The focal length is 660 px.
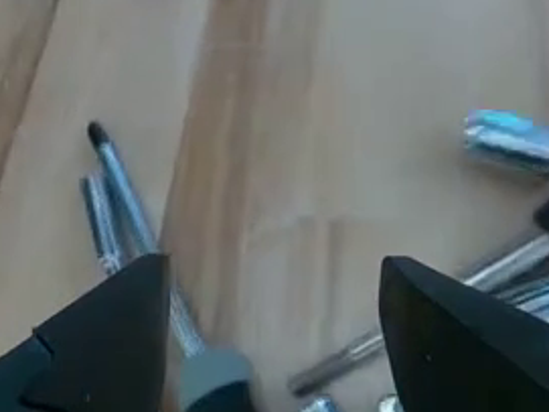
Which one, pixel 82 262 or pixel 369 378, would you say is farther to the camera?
pixel 82 262

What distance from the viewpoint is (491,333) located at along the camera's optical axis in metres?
0.08

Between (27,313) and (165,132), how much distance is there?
0.08 meters

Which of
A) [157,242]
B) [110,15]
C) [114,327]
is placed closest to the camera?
[114,327]

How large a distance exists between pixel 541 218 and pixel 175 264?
0.361 feet

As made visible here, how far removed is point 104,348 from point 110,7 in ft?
0.72

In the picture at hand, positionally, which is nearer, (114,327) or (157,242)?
(114,327)

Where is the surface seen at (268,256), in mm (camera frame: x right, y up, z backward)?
(-3, -16, -210)

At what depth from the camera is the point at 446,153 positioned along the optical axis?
212mm

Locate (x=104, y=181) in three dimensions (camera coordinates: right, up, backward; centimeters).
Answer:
(-6.1, 0.9, -23.0)

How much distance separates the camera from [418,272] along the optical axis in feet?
0.32

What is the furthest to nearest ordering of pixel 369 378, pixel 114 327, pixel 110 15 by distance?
1. pixel 110 15
2. pixel 369 378
3. pixel 114 327

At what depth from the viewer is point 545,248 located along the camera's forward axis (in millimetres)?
182

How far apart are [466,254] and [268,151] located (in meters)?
0.07

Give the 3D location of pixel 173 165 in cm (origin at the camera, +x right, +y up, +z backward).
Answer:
(-3.6, 1.4, -22.8)

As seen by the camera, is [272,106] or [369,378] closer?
[369,378]

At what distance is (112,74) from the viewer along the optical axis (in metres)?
0.25

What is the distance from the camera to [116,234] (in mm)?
218

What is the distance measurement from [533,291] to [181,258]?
105 mm

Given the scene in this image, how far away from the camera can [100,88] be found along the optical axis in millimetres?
247

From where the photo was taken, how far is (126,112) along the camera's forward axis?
24.1cm

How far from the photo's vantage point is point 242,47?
0.24m

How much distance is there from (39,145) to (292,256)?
10.8 cm
